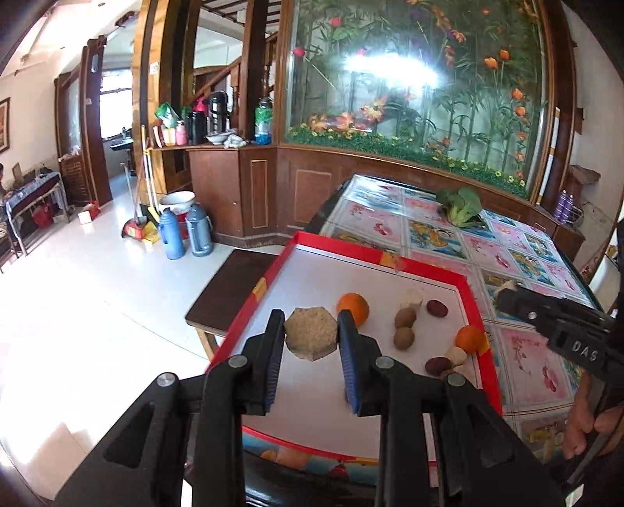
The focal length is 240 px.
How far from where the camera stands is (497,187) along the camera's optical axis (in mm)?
1125

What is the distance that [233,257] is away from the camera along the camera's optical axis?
77.4 cm

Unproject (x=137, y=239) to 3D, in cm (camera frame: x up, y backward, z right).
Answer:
(15.0, -166.4, -146.3)

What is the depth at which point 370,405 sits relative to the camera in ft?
0.20

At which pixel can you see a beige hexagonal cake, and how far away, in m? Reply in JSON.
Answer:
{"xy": [311, 334], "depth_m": 0.106}

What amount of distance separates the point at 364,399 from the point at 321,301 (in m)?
0.20

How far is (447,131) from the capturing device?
43.70 inches

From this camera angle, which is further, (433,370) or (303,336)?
(433,370)

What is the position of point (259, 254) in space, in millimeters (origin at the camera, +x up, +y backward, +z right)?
(9, -803, -169)

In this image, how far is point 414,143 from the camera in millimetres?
1213

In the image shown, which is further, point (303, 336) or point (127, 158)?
point (127, 158)

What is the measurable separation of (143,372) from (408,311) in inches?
44.71

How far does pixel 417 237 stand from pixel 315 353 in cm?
39.8

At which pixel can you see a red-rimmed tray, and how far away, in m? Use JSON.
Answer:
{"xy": [465, 289], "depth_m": 0.283}

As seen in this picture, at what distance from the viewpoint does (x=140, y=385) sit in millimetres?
748

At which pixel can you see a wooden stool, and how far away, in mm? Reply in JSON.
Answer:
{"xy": [230, 289], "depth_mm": 655}

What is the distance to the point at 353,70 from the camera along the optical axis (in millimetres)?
1059

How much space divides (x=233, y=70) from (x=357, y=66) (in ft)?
2.90

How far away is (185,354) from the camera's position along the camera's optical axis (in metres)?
0.94

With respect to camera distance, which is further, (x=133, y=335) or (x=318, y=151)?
(x=318, y=151)
